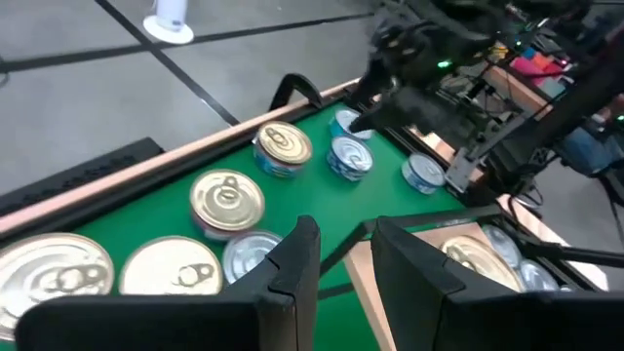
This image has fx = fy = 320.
1. Would tapping the canned seafood tin at pixel (55, 264) from the right move it closer to the middle of the image?
[A] yes [B] no
B
2. Turning the image 90 degrees clockwise, in which half would the canned seafood tin at pixel (55, 264) land, top or bottom?
[A] top [B] bottom
A
3. If this photo were cropped to just its right half, would most of the gold-lidded tin at pixel (172, 267) survive the crop?
[A] yes [B] no
B
